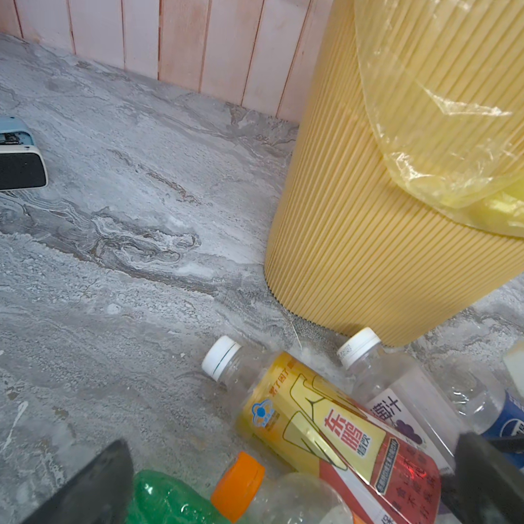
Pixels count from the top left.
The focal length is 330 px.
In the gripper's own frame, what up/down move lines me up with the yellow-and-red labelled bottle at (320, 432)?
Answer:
down 101 millimetres
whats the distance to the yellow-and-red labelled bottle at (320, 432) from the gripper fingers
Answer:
135 millimetres
